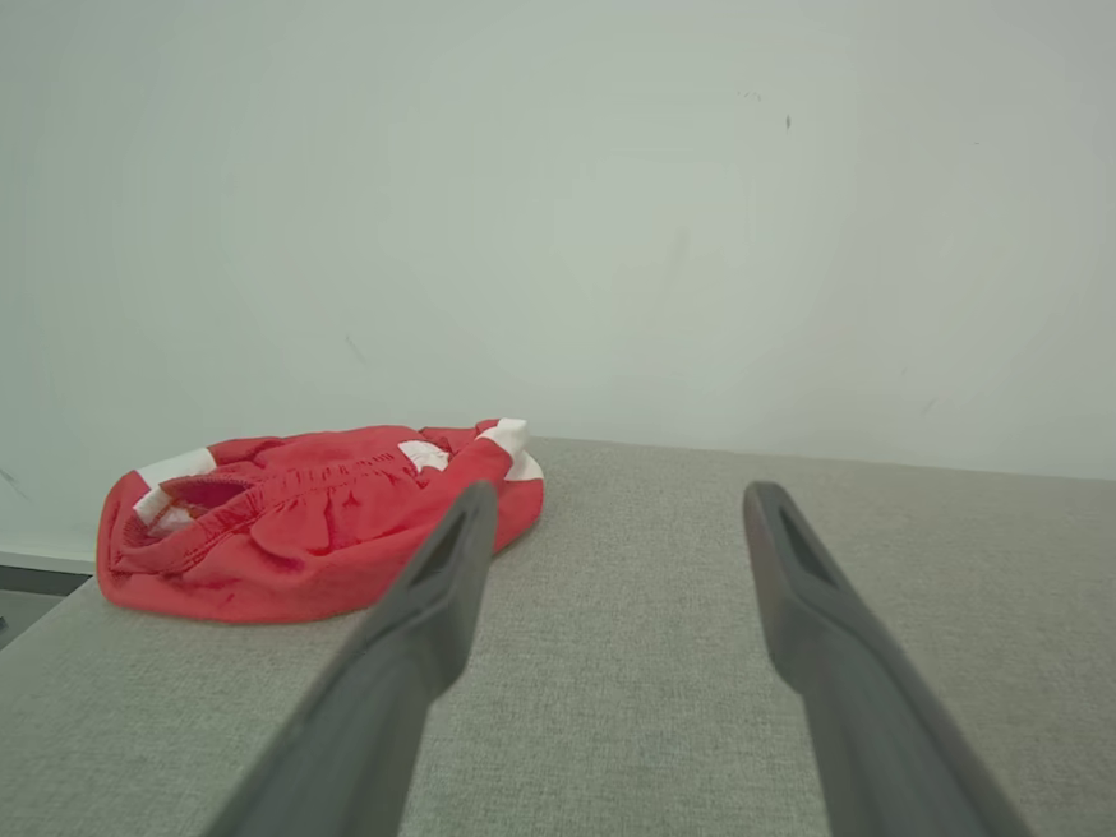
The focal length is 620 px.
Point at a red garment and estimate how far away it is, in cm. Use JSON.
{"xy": [262, 531], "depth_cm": 30.2}
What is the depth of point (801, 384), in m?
0.624
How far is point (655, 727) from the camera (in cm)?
24.3
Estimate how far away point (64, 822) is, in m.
0.208
